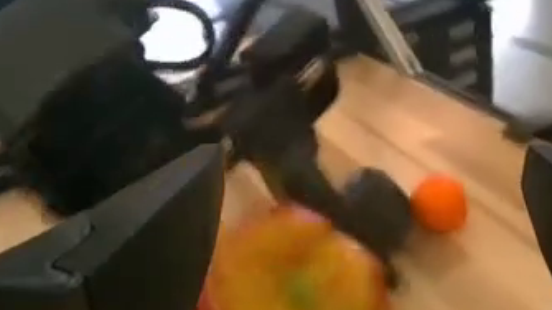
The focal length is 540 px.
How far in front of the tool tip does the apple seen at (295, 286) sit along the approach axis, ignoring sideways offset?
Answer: About 2.2 cm
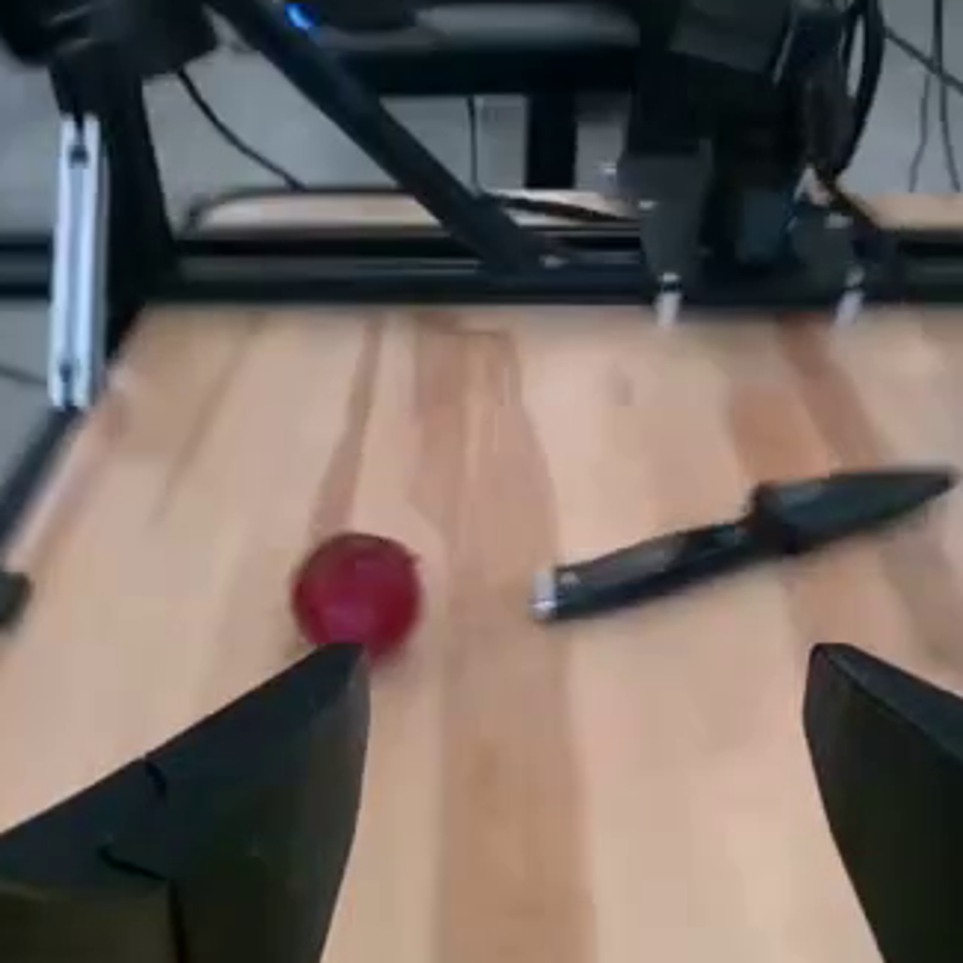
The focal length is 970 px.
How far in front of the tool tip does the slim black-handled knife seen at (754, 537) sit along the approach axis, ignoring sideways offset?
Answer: About 26.8 cm
